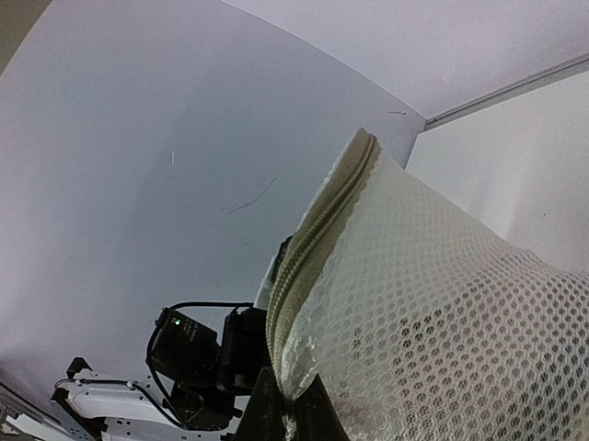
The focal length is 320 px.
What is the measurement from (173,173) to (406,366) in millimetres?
572

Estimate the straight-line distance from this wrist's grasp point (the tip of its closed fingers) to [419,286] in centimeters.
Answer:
7.6

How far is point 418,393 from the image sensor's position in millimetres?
109

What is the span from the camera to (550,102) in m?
0.319

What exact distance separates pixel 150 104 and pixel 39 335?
1.856 feet

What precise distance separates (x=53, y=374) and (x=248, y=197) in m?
0.610

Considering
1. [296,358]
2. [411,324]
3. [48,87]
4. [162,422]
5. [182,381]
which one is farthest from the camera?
[48,87]

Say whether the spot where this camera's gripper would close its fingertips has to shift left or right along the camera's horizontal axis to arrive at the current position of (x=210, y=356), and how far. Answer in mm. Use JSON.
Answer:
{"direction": "left", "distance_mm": 74}

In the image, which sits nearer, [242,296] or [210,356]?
[210,356]

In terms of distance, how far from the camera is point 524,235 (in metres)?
0.306

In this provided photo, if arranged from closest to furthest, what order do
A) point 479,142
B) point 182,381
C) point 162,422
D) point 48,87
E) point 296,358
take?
point 296,358 → point 182,381 → point 162,422 → point 479,142 → point 48,87

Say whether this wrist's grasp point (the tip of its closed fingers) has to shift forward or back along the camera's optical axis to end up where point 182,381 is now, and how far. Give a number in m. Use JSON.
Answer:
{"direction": "forward", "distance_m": 0.173}

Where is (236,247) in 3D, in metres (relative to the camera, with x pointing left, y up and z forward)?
(0.102, -0.051, 0.619)

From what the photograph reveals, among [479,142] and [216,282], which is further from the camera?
[216,282]

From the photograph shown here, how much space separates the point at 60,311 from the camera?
53.3 cm

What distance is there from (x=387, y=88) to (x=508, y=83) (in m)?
0.298

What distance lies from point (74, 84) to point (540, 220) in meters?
0.855

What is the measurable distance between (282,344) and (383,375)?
0.191 feet

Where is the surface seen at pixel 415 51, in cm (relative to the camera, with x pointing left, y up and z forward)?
(-24.6, 32.9, 52.0)

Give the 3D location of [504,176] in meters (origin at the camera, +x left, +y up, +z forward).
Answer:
(-0.307, 0.064, 0.374)

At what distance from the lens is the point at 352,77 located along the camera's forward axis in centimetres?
67.5

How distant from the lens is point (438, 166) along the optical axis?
55.5 cm

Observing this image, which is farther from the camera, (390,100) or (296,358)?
(390,100)

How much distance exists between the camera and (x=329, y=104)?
662 millimetres

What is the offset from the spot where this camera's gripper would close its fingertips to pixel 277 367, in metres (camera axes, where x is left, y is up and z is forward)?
(0.004, 0.010, -0.011)

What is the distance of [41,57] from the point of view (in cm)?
50.9

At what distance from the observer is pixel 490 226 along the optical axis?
1.209ft
